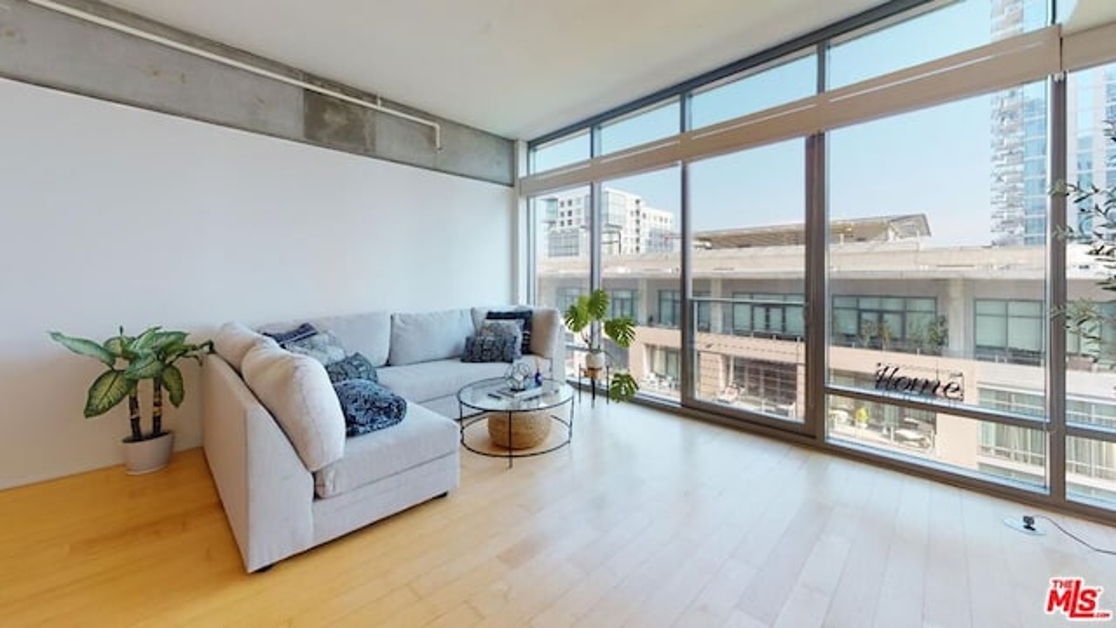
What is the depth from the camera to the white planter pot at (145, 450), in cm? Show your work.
Opposite edges: (122, 452), (172, 452)
Physical size across the line of sight ≈ 32.2 cm
Size in the image = 172 − 122 = 50 px
Focal length ≈ 430 px
Distance from the camera = focal length × physical size / size in the image = 430 × 32.2 / 50 = 276.9 cm
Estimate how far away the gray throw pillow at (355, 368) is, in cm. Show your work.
Opposite edges: (326, 369), (375, 368)
Physical size across the line of sight ≈ 34.9 cm
Size in the image = √((375 − 326)² + (369 − 368)²) = 49 px
Distance from the camera = focal length × physical size / size in the image = 430 × 34.9 / 49 = 306.3 cm
